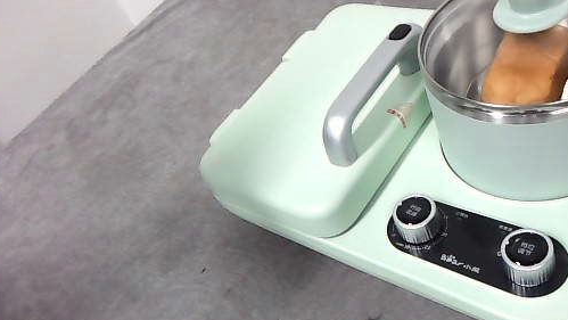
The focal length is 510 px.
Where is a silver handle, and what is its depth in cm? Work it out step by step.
Position in the image: (362, 82)
Edge pixels: (328, 155), (416, 25)
Size in pixels = sqrt((416 - 328)**2 + (155 - 25)**2) = 157 px
Actual size ~ 13.6 cm
Depth = focal length * actual size / size in pixels = 510 * 13.6 / 157 = 44.2 cm
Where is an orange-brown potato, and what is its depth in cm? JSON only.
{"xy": [528, 65], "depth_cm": 34.7}
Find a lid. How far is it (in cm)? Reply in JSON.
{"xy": [536, 16], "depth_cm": 32.9}
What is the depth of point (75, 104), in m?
0.806
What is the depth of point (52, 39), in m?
1.412
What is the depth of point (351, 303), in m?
0.439
